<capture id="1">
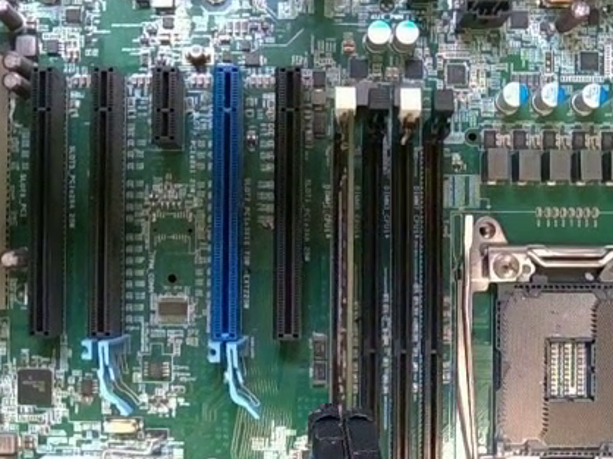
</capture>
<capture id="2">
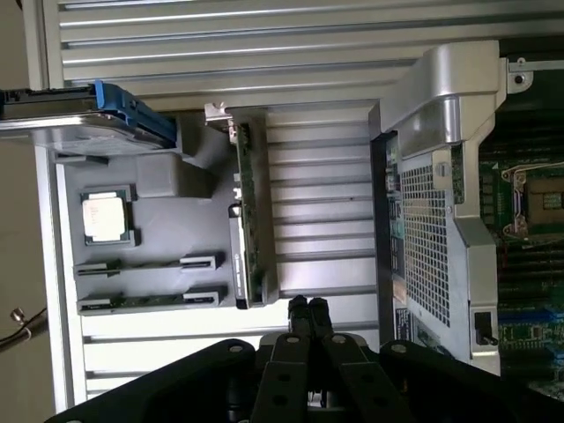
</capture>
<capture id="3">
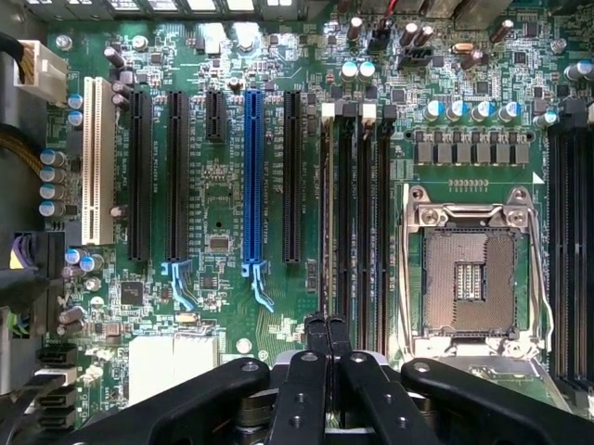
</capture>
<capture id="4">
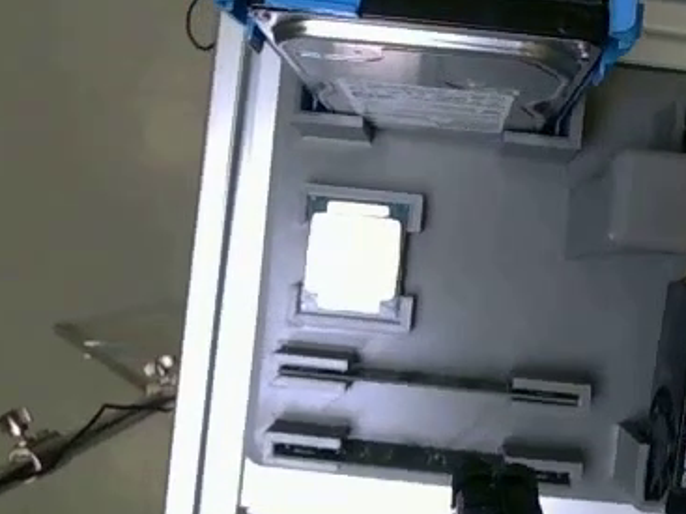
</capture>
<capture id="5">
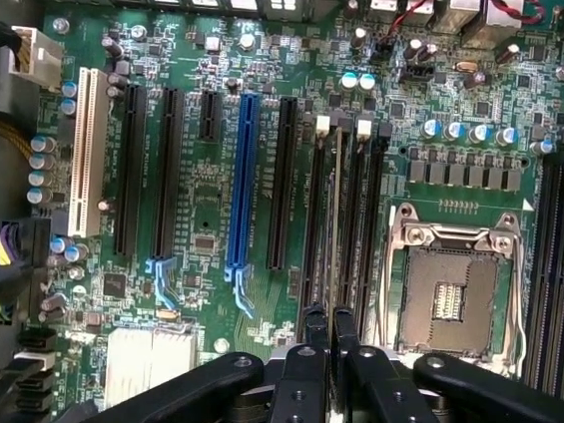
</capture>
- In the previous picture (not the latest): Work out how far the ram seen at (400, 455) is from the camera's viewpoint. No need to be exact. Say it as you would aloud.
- Thirteen inches
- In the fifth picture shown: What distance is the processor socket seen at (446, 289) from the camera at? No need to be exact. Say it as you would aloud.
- Eight inches
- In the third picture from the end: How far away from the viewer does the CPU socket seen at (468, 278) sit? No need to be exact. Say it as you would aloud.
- Eight inches
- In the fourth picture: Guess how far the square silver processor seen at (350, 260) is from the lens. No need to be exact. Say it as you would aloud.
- Thirteen inches
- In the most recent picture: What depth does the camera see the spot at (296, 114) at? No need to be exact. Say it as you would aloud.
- Eight inches
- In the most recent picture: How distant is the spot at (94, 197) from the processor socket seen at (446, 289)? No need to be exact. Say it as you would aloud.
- Eight inches
